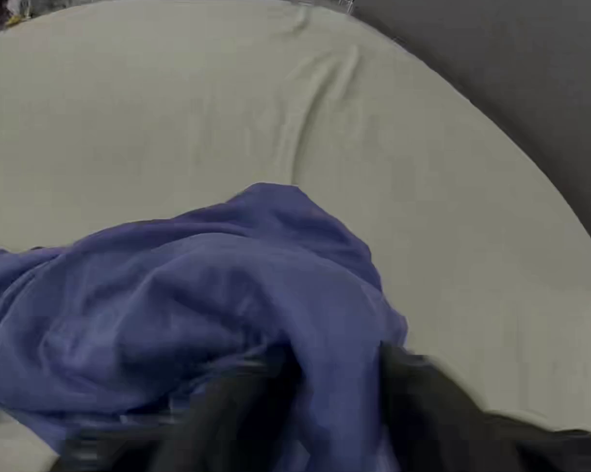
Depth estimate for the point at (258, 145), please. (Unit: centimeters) 27.5
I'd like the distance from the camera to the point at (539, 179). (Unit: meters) 0.417
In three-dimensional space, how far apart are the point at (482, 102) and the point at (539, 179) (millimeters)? 291
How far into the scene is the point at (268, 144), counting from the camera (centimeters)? 27.9
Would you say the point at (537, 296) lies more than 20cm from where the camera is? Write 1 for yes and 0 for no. 1
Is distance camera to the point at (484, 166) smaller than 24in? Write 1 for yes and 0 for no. 1
